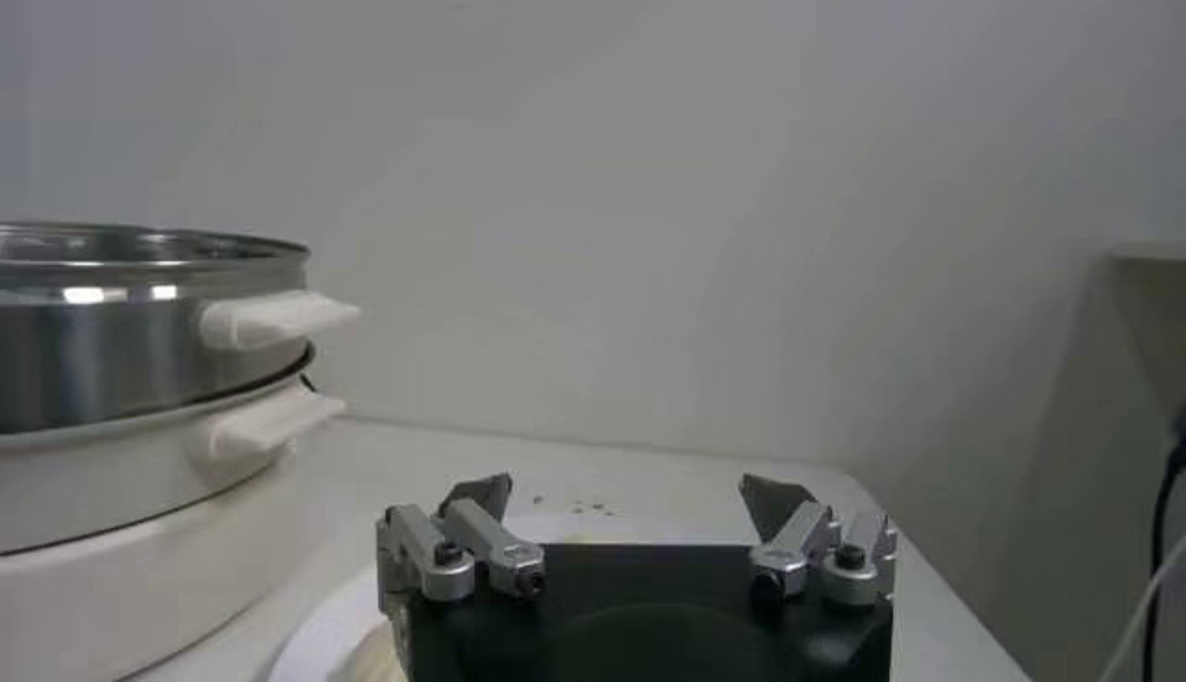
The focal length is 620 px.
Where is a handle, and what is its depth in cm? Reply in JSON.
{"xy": [252, 323], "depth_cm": 31.3}
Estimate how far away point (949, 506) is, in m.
0.694
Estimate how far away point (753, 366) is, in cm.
67.4
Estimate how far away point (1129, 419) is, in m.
0.660
